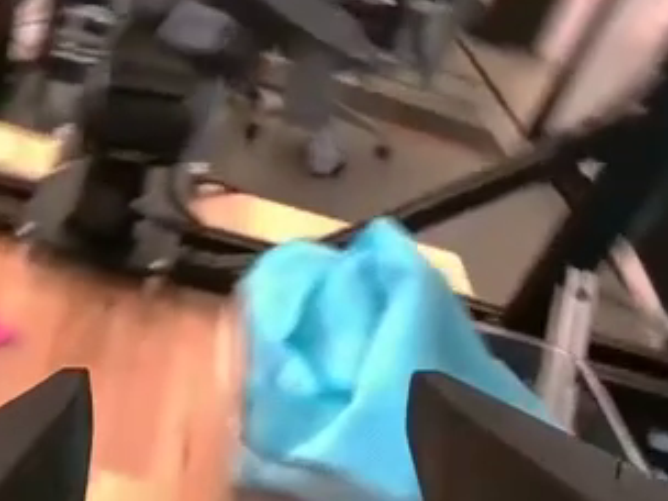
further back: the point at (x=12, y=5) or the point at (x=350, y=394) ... the point at (x=12, y=5)
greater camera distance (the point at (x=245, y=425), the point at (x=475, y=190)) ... the point at (x=475, y=190)
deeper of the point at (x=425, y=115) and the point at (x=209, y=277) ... the point at (x=425, y=115)
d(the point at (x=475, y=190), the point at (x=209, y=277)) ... 8.6 inches
